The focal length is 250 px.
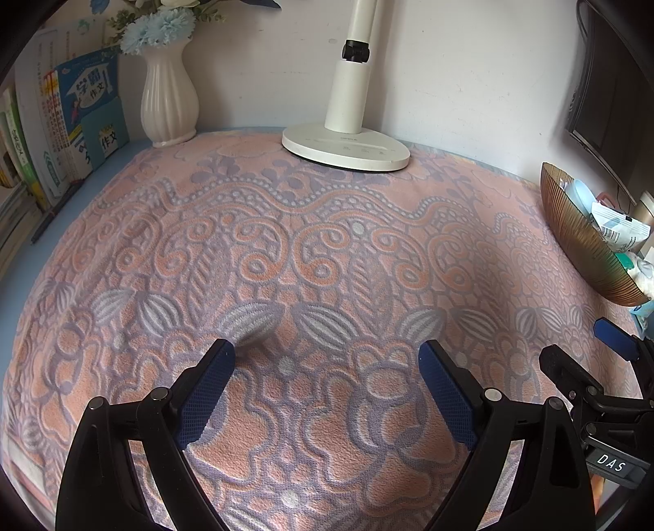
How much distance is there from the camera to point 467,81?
10.46 inches

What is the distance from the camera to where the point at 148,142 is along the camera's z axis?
304 millimetres

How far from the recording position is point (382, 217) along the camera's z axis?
19.7 centimetres

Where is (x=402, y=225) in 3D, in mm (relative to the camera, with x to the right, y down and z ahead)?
(64, -38, 194)

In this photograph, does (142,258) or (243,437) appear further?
(142,258)

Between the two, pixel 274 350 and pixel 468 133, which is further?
pixel 468 133

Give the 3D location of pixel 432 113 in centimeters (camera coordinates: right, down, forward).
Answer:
(17.7, -26.0, 32.2)

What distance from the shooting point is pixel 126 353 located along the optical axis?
0.101m

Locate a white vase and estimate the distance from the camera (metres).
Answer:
(168,98), 0.226 metres

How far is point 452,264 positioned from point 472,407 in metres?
0.132

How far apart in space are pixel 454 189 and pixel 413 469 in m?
0.271

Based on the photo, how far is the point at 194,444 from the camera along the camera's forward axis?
83 millimetres

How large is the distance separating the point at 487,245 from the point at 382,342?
14.8cm

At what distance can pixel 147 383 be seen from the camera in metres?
0.095

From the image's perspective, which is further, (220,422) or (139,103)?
(139,103)

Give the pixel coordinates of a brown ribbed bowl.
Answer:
[572,233]

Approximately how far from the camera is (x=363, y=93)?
254mm

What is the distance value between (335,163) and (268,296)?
0.155 metres

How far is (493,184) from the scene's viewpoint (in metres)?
0.280
